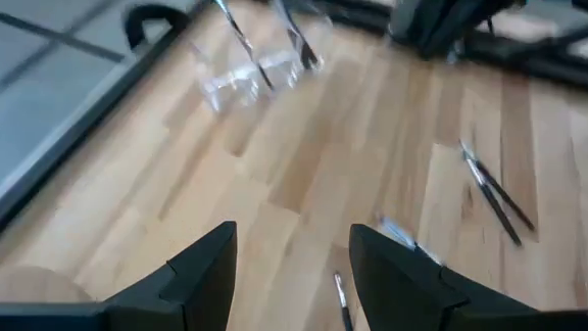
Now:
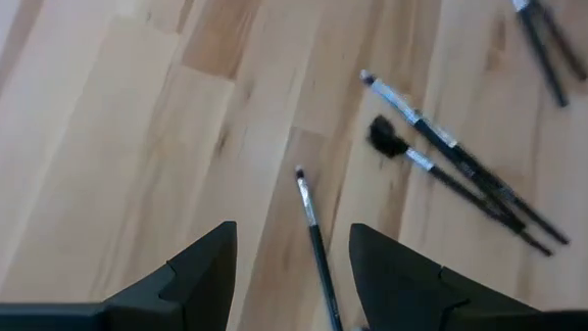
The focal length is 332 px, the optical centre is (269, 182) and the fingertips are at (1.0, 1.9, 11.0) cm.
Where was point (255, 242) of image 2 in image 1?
[305, 317]
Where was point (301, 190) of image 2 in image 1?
[337, 283]
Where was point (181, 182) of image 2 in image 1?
[260, 272]
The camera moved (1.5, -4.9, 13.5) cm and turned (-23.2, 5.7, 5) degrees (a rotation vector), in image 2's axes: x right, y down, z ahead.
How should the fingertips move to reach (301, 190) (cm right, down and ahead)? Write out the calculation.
In image 1: (337, 283)
Lens distortion: small
Without the rotation = (337, 283) rotated by (23.2, -5.7, -5) degrees = (303, 141)
Disparity in y = 141 - 190 = -49 px
Pixels from centre = 141 - 182 = -41 px
Depth = (focal length * move down - pixels from centre * move ahead) / disparity = (332 * (-4.9) - (-41) * 13.5) / (-49) = (-1626.8 - (-553.5)) / (-49) = -1073.3 / (-49) = 21.9 cm
Right of the camera = (x - centre x) * depth / focal length = (301 - 269) * 21.9 / 332 = 2.1 cm
Down from the camera = (y - centre y) * depth / focal length = (190 - 182) * 21.9 / 332 = 0.5 cm
Offset = (right, down, depth) - fingertips = (2.1, 0.5, 21.9) - (1.0, 1.9, 11.0) = (1.1, -1.4, 10.9) cm
Is that point where the fingertips would close? no
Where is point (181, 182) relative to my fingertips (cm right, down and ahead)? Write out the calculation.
In image 1: (260, 272)
Lens distortion: small
Without the rotation = (260, 272) rotated by (23.2, -5.7, -5) degrees = (229, 137)
Disparity in x = 229 - 181 = 48 px
Pixels from centre = 229 - 269 = -40 px
Depth = (focal length * move right - pixels from centre * move ahead) / disparity = (332 * 1.5 - (-40) * 13.5) / 48 = (498 - (-540)) / 48 = 1038 / 48 = 21.6 cm
Right of the camera = (x - centre x) * depth / focal length = (181 - 269) * 21.6 / 332 = -5.7 cm
Down from the camera = (y - centre y) * depth / focal length = (182 - 182) * 21.6 / 332 = 0.0 cm
Offset = (right, down, depth) - fingertips = (-5.7, 0.0, 21.6) - (1.0, 1.9, 11.0) = (-6.7, -1.9, 10.6) cm
Is that point where the fingertips would close? no
